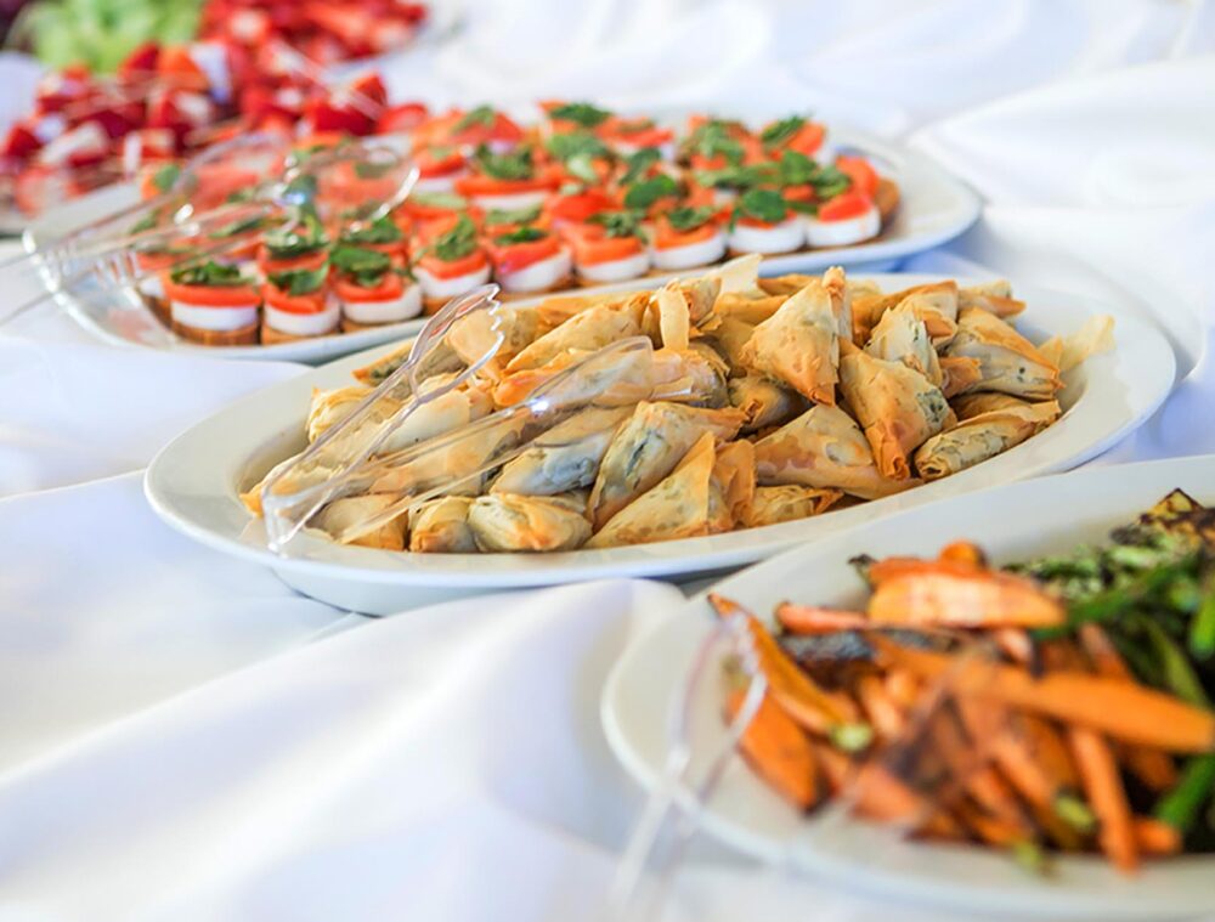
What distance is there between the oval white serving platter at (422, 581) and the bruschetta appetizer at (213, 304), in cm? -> They're about 40.1 cm apart.
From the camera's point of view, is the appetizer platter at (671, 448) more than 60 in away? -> no
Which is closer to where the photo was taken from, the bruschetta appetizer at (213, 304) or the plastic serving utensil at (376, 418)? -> The plastic serving utensil is nearer.
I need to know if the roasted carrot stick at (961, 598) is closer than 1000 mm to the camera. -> yes
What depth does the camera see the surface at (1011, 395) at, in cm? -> Looks like 88.3 cm.
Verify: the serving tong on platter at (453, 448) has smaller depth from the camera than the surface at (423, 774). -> no
